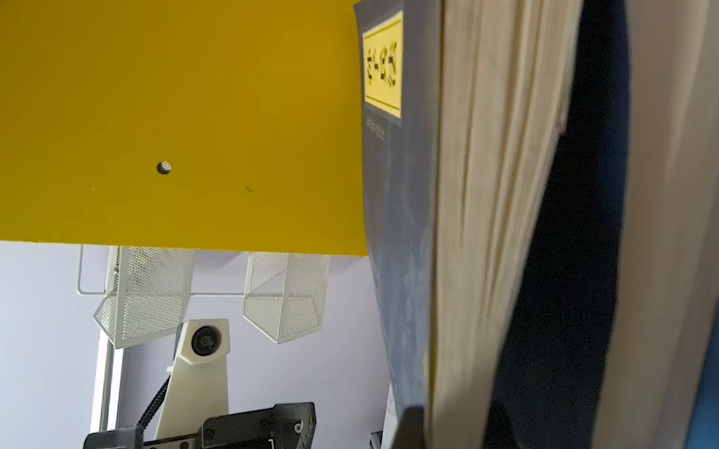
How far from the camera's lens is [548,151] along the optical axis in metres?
0.062

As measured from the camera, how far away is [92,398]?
2.462 feet

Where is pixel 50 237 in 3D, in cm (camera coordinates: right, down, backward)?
(-13.1, 0.3, -23.3)

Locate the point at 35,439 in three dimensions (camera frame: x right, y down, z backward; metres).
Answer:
(-0.421, 0.263, -0.755)

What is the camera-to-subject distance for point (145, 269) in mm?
589

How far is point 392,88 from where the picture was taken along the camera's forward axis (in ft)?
0.455

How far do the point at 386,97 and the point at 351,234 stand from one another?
117 mm

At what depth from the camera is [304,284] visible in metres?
0.618

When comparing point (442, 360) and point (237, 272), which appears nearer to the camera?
point (442, 360)

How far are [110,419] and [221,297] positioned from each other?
0.201 metres

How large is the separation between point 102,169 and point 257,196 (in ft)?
0.214

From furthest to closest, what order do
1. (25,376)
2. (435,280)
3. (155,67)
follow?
(25,376) → (155,67) → (435,280)

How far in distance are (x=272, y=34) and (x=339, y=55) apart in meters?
0.032

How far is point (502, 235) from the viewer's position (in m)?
0.067

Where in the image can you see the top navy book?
(397, 164)

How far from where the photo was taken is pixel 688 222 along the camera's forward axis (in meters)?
0.072

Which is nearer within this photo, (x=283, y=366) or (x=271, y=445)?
(x=271, y=445)

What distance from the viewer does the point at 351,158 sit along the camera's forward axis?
246mm
